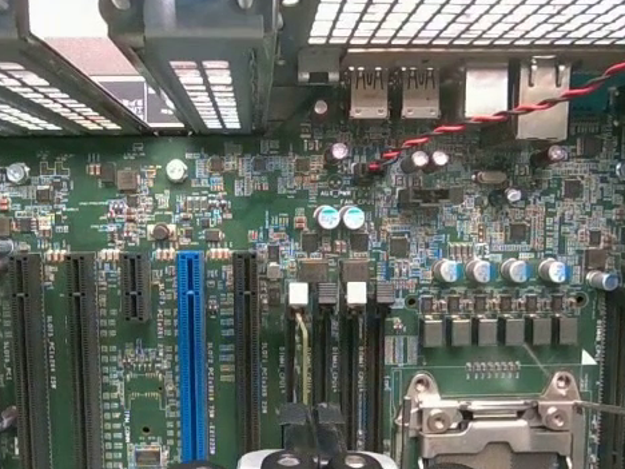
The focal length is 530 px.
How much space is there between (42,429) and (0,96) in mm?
128

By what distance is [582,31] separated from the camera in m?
0.157

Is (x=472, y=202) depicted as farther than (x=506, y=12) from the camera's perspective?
Yes

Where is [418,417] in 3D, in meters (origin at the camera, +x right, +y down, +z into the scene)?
(0.041, 0.071, 0.205)

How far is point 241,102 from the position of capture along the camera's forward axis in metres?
0.141

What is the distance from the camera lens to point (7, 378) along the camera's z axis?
19.0cm

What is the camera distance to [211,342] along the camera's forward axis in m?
0.197

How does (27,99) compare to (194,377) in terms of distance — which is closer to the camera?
(27,99)

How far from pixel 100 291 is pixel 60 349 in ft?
0.089

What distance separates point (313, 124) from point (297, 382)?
3.85 inches

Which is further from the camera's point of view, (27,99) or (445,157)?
(445,157)

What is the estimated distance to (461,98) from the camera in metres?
0.179

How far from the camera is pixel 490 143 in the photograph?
196 millimetres

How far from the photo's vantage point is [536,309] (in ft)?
0.685

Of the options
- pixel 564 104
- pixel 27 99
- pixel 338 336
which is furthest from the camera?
pixel 338 336

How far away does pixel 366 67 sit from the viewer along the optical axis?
0.179 m

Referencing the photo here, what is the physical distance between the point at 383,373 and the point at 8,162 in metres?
0.163

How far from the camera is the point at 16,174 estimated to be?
0.186 metres

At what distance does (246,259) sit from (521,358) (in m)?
0.115

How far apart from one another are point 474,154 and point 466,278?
4.7 cm

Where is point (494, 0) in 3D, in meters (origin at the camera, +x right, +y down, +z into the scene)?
(0.043, -0.056, 0.131)

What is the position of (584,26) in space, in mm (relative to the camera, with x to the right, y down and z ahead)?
(75, -57, 153)

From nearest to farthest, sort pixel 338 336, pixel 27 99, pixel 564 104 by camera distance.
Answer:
pixel 27 99 < pixel 564 104 < pixel 338 336
